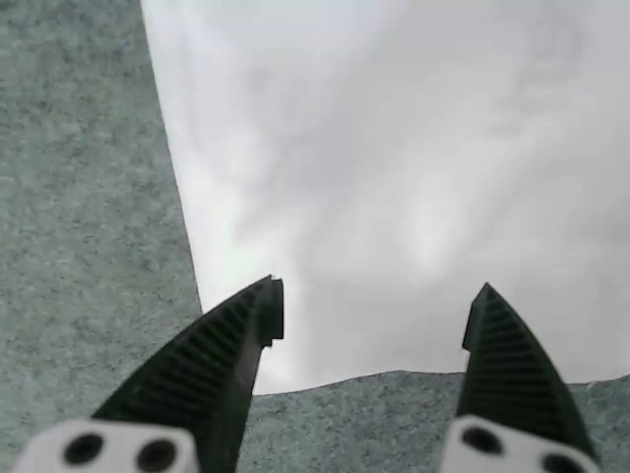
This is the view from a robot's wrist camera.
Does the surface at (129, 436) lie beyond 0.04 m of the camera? Yes.
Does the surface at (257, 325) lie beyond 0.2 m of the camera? No.
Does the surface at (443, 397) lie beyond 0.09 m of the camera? Yes.
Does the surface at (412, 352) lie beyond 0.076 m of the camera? Yes.
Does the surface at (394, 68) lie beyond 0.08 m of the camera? Yes.
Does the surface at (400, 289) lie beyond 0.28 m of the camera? No.
